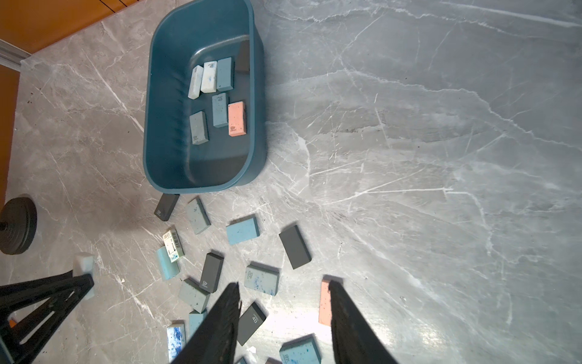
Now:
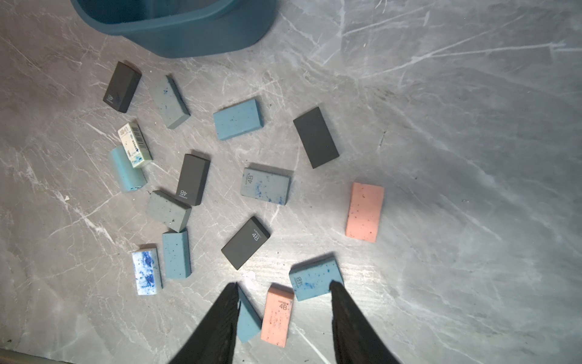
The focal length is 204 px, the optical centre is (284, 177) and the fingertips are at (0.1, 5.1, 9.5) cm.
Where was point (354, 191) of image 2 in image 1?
[322, 288]
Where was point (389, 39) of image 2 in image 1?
[339, 179]
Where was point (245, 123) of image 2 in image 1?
[247, 235]
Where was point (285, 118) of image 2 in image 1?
[274, 229]
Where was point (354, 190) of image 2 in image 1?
[322, 287]
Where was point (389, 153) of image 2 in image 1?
[345, 258]
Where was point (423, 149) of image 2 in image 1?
[369, 257]
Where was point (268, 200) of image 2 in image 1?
[263, 291]
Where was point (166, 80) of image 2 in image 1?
[196, 201]
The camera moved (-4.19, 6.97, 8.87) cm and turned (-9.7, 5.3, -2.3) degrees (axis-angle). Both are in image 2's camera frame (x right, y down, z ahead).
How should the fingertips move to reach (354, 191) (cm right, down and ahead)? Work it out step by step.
In image 1: (322, 288)
Lens distortion: small
With the camera's turn undone = (322, 288) rotated by (9.7, -5.3, 2.3) degrees = (297, 247)
Parallax in x = 297 − 354 = -57 px
Pixels from centre = 297 − 284 = 13 px
Depth = (focal length × move right − pixels from centre × move ahead) ÷ parallax = (204 × (-4.19) − 13 × 8.87) ÷ (-57) = (-854.76 − 115.31) ÷ (-57) = -970.07 ÷ (-57) = 17.0 cm
Right of the camera = (x − centre x) × depth ÷ focal length = (354 − 284) × 17.0 ÷ 204 = 5.8 cm
Down from the camera = (y − centre y) × depth ÷ focal length = (191 − 177) × 17.0 ÷ 204 = 1.2 cm
From the fingertips = (right, down, depth) − fingertips = (5.8, 1.2, 17.0) − (0.1, 5.1, 9.5) = (5.7, -3.9, 7.5) cm
Between the fingers? no
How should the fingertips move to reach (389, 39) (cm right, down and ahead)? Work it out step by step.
In image 1: (339, 179)
Lens distortion: small, but non-square pixels can throw off triangulation
Estimated depth ≈ 17.1 cm
Right of the camera ≈ 8.8 cm
Down from the camera ≈ -10.8 cm
From the fingertips = (right, down, depth) − fingertips = (8.8, -10.8, 17.1) − (0.1, 5.1, 9.5) = (8.7, -15.9, 7.6) cm
Between the fingers? no
